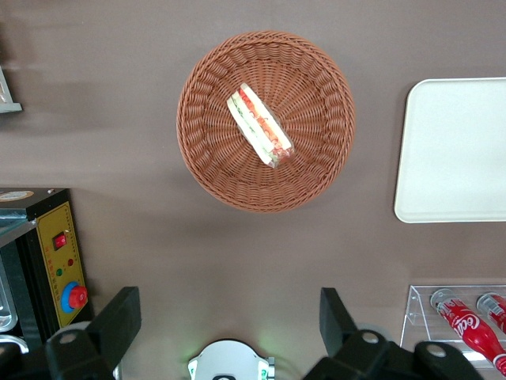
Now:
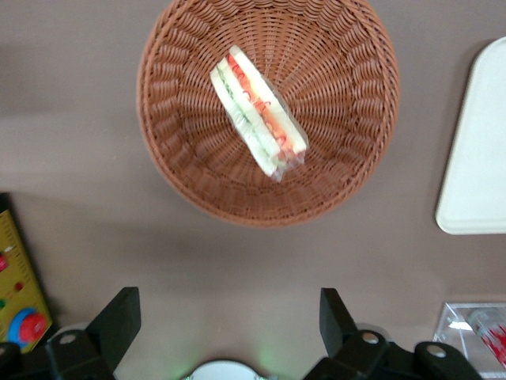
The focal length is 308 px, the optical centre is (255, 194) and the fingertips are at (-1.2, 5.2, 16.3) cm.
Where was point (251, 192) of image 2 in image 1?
[254, 188]
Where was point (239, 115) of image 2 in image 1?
[247, 127]
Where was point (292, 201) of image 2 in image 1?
[284, 193]
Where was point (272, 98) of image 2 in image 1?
[269, 116]
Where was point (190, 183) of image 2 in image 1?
[209, 178]
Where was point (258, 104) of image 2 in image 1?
[260, 120]
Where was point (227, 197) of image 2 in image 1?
[236, 190]
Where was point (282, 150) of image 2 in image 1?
[275, 147]
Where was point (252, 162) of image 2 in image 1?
[255, 165]
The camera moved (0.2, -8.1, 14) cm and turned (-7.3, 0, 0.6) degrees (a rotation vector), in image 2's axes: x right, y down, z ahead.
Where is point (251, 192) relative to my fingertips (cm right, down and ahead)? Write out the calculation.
Same point in image 1: (254, 188)
Lens distortion: small
Corrected for the turn = (254, 188) rotated by (7.3, 0, -0.6) degrees = (254, 148)
Parallax in y = 148 - 192 = -44 px
Pixels from centre = 148 - 194 = -46 px
Depth = (focal length * move down - pixels from centre * move ahead) / parallax = (308 * (-8.1) - (-46) * 14) / (-44) = (-2494.8 - (-644)) / (-44) = -1850.8 / (-44) = 42.1 cm
Right of the camera = (x - centre x) * depth / focal length = (251 - 255) * 42.1 / 308 = -0.5 cm
Down from the camera = (y - centre y) * depth / focal length = (192 - 194) * 42.1 / 308 = -0.3 cm
From the fingertips = (right, down, depth) - fingertips = (-0.5, -0.3, 42.1) - (-1.2, 5.2, 16.3) = (0.7, -5.5, 25.8) cm
Is that point where the fingertips would close? no
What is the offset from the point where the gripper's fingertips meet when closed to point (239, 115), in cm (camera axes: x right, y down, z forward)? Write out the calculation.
Same point in image 1: (247, 127)
Lens distortion: small
Corrected for the turn = (247, 127) rotated by (7.3, 0, -0.6) degrees = (246, 85)
Parallax in y = 85 - 115 = -30 px
Pixels from centre = 85 - 194 = -109 px
Depth = (focal length * move down - pixels from centre * move ahead) / parallax = (308 * (-8.1) - (-109) * 14) / (-30) = (-2494.8 - (-1526)) / (-30) = -968.8 / (-30) = 32.3 cm
Right of the camera = (x - centre x) * depth / focal length = (239 - 255) * 32.3 / 308 = -1.7 cm
Down from the camera = (y - centre y) * depth / focal length = (115 - 194) * 32.3 / 308 = -8.3 cm
From the fingertips = (right, down, depth) - fingertips = (-1.7, -8.3, 32.3) - (-1.2, 5.2, 16.3) = (-0.5, -13.5, 16.0) cm
Is that point where the fingertips would close? no
